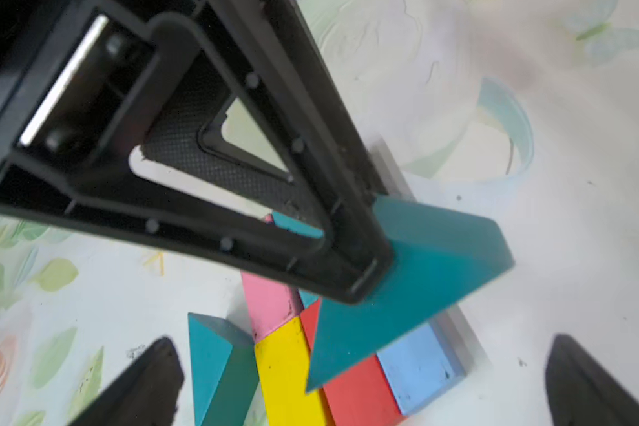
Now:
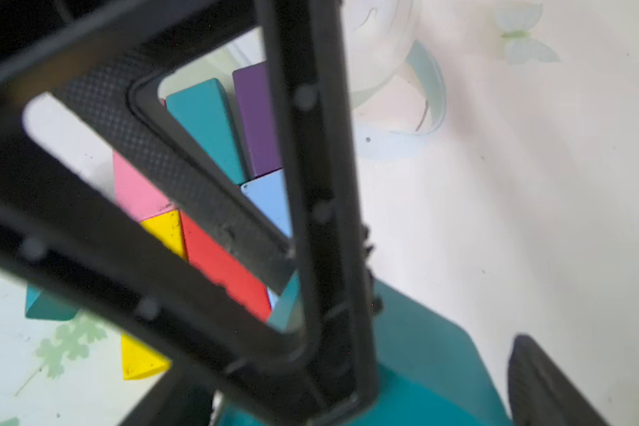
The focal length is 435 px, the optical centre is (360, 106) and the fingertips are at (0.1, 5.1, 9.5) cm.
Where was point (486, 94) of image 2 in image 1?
[574, 105]
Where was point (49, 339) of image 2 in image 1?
out of view
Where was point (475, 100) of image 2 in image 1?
[564, 117]
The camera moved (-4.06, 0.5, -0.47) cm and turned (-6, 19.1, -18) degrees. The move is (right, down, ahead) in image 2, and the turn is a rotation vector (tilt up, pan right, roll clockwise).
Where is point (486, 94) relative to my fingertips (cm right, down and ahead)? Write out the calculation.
Same point in image 1: (574, 105)
Lens distortion: small
With the camera's turn undone = (574, 105) rotated by (6, -19.1, 18) degrees = (414, 100)
Shift in x = 414 - 486 = -72 px
Pixels from centre = 414 - 360 = 54 px
Depth = (focal length * move right - pixels from centre * move ahead) / shift = (435 * (-4.06) - 54 * (-0.47)) / (-72) = (-1766.1 - (-25.38)) / (-72) = -1740.72 / (-72) = 24.2 cm
Right of the camera = (x - centre x) * depth / focal length = (486 - 360) * 24.2 / 435 = 7.0 cm
Down from the camera = (y - centre y) * depth / focal length = (94 - 106) * 24.2 / 435 = -0.7 cm
Offset = (right, down, depth) - fingertips = (7.0, -0.7, 24.2) - (0.1, 5.1, 9.5) = (6.9, -5.8, 14.7) cm
If I closed now, would that point be between the fingertips? no
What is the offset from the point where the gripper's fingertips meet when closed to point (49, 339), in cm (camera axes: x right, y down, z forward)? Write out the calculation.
Same point in image 1: out of view, so can't triangulate
Depth: about 19.8 cm
Right of the camera: about -14.2 cm
Down from the camera: about 9.9 cm
Offset = (right, down, depth) - fingertips = (-14.2, 9.9, 19.8) - (0.1, 5.1, 9.5) = (-14.3, 4.8, 10.3) cm
If I closed now, would that point be between the fingertips? no
